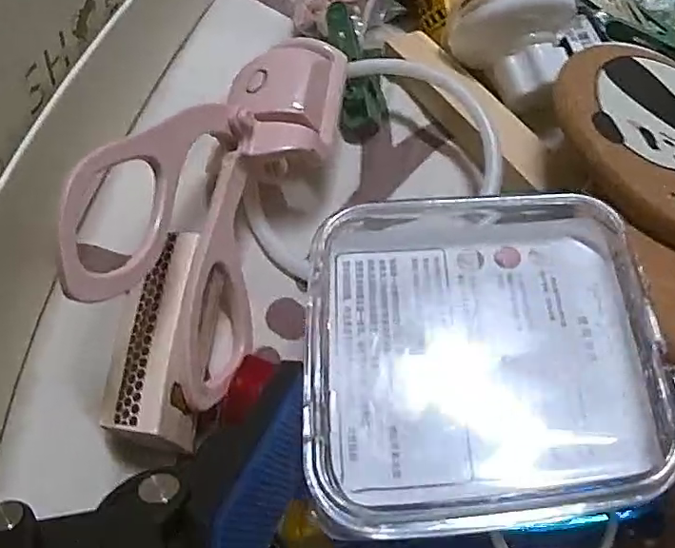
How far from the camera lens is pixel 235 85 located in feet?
0.603

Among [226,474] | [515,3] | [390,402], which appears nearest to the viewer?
[226,474]

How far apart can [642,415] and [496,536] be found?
0.129 ft

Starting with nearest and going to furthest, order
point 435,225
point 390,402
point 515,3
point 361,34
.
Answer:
point 390,402, point 435,225, point 515,3, point 361,34

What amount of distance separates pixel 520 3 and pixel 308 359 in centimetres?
14.2

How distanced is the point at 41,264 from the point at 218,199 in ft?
0.197

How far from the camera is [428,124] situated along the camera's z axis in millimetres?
203

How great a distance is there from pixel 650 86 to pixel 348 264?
12.5 cm

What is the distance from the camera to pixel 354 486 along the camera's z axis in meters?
0.102

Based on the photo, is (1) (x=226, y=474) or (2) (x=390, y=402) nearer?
(1) (x=226, y=474)

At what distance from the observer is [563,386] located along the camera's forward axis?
0.358 feet

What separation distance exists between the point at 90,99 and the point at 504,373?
144mm

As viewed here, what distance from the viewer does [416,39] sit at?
0.699 feet

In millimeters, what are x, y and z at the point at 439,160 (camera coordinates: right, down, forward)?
(34, -39, 195)

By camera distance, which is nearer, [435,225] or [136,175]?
[435,225]

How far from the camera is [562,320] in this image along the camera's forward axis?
118mm

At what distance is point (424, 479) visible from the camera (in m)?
0.102

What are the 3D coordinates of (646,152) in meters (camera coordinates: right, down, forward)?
(0.088, -0.034, 0.148)

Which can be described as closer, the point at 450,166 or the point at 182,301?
the point at 182,301

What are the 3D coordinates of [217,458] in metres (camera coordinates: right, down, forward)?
(-0.020, 0.029, 0.089)

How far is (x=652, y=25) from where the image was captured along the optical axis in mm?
211

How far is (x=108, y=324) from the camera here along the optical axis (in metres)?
0.164

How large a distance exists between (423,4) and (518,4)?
2.03 inches
